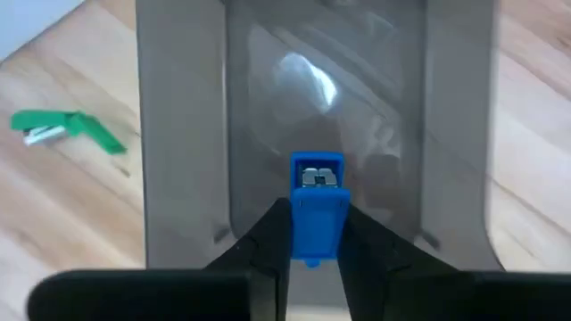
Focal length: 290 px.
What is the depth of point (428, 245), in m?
0.174
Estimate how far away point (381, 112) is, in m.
0.172
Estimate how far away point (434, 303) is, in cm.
4.5
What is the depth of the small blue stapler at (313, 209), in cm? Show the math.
Physical size ≈ 1.7 cm
Edge pixels: (291, 209), (348, 209)
Apparent size = 348 - 291 = 57 px
Distance = focal length * physical size / apparent size = 290 * 1.7 / 57 = 8.6 cm
